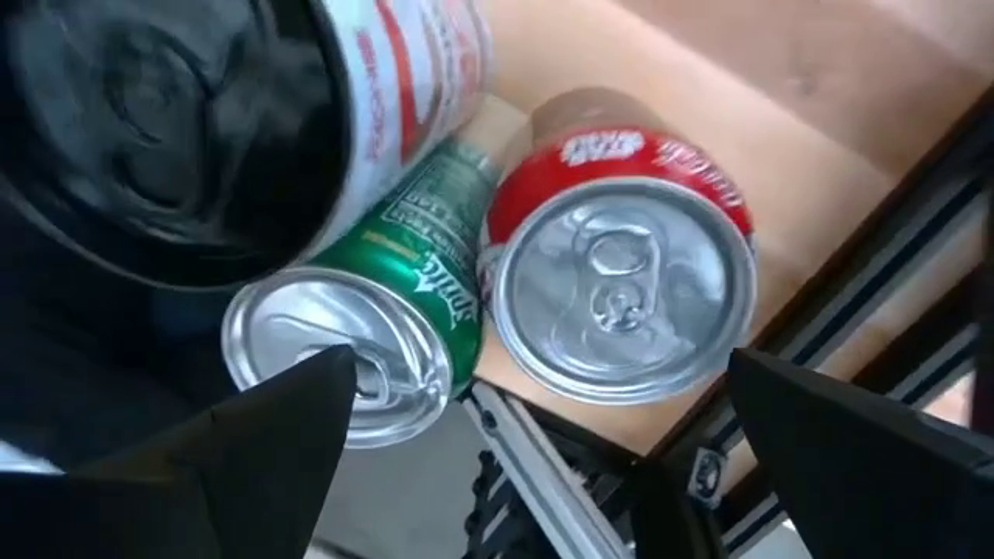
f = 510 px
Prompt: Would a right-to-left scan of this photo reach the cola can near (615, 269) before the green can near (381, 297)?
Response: yes

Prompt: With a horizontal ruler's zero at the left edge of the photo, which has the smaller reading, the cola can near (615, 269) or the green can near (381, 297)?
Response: the green can

